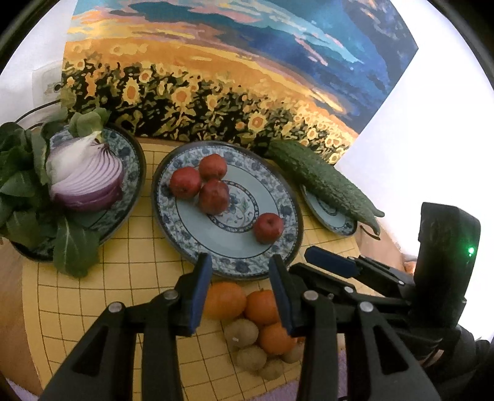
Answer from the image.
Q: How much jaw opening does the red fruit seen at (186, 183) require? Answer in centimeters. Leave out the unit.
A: 3.1
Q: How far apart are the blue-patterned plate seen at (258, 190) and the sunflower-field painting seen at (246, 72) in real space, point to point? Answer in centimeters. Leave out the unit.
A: 15.1
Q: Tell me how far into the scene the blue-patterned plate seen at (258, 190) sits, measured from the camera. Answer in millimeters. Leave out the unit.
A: 242
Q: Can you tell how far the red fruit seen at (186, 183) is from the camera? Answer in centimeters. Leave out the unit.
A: 16.8
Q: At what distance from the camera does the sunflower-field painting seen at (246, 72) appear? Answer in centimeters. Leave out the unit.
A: 18.3
